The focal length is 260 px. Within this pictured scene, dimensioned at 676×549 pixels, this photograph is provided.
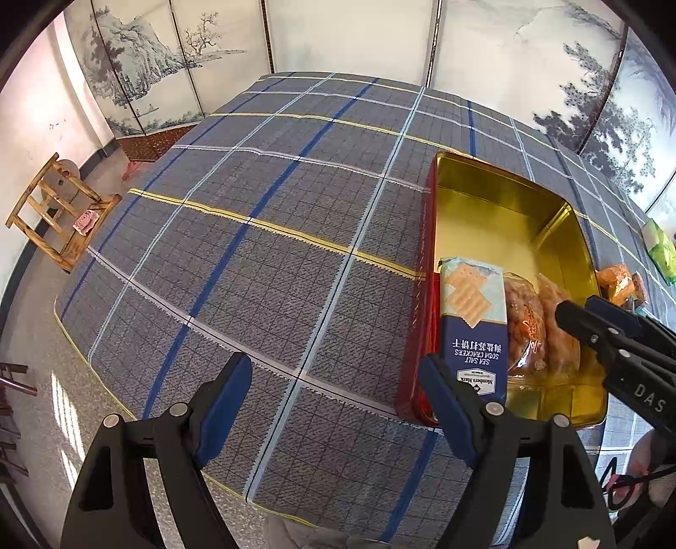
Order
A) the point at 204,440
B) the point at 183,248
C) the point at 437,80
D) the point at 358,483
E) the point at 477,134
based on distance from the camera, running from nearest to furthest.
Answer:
the point at 204,440 < the point at 358,483 < the point at 183,248 < the point at 477,134 < the point at 437,80

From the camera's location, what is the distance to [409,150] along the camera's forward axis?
291 millimetres

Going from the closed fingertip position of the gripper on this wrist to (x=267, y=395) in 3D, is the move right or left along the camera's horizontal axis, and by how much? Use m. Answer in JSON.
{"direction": "left", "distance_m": 0.048}

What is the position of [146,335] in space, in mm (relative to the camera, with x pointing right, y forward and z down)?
(-169, 184, 43)

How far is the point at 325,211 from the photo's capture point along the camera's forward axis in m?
0.240

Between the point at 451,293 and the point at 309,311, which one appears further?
the point at 309,311

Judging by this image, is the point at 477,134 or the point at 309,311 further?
the point at 477,134

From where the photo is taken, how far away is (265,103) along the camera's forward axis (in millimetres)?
378

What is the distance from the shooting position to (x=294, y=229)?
23.0 cm

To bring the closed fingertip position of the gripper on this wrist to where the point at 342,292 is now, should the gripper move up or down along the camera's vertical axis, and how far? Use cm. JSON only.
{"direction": "up", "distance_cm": 3.0}

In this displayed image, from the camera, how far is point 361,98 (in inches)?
14.77

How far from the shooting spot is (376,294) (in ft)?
0.659

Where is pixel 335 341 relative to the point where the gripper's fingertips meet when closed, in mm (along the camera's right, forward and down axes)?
(0, 54, 4)

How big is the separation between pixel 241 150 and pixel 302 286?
9.06 inches

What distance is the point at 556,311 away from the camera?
12.4 centimetres

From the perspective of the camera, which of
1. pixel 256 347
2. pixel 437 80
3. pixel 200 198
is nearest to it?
pixel 256 347

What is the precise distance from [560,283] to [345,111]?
15.08 inches

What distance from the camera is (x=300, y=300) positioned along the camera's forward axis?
7.87 inches

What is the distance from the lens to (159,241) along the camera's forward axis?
0.761 ft

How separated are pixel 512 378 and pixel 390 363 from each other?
0.097 m

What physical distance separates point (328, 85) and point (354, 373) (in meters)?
0.533

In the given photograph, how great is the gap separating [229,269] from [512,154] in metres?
0.436

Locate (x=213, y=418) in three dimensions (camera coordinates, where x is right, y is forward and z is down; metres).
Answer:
(-0.040, 0.070, 0.043)

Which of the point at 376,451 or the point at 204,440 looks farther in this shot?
the point at 376,451

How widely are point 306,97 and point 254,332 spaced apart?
0.428 meters

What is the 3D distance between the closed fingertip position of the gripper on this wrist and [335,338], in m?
0.055

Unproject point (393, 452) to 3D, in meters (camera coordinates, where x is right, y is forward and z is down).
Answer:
(0.038, 0.147, 0.112)
